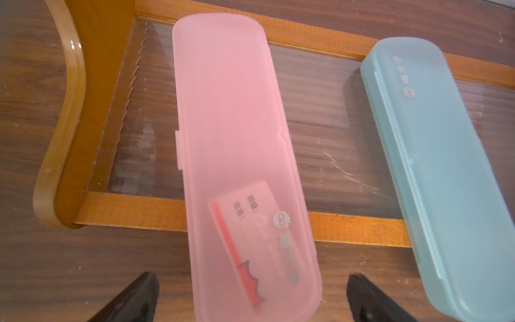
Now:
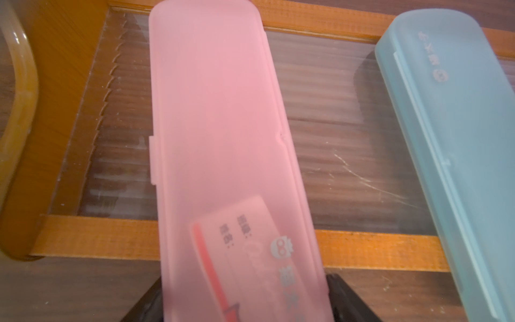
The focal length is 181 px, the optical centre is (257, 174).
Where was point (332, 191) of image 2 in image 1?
[321, 182]
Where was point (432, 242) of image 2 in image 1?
[398, 224]
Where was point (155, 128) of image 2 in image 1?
[180, 124]
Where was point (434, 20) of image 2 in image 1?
[407, 47]
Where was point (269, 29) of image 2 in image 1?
[273, 44]
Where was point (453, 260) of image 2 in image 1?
[413, 238]
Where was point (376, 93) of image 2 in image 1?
[360, 103]
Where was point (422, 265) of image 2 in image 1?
[390, 241]
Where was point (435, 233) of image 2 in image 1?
[402, 217]
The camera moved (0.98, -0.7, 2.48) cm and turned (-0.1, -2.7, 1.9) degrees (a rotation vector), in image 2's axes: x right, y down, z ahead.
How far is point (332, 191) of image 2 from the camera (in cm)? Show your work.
Match in image 1: (321, 182)
Lens distortion: small
Without the rotation = (321, 182) rotated by (0.1, 2.7, -1.9) degrees = (331, 180)
Parallax in y = 180 - 191 = -11 px
Pixels from centre = 180 - 174 = 6 px
Depth = (focal length * move down - pixels from centre * move ahead) / parallax = (181 * (-0.7) - 6 * 2.48) / (-11) = (-126.7 - 14.88) / (-11) = -141.58 / (-11) = 12.9 cm
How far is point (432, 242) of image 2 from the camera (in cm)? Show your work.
Match in image 1: (398, 224)
Lens distortion: small
Without the rotation = (398, 224) rotated by (0.1, 2.7, -1.9) degrees = (414, 221)
Parallax in y = 221 - 242 = -21 px
Pixels from centre = 221 - 174 = 47 px
Depth = (focal length * move down - pixels from centre * move ahead) / parallax = (181 * (-0.7) - 47 * 2.48) / (-21) = (-126.7 - 116.56) / (-21) = -243.26 / (-21) = 11.6 cm
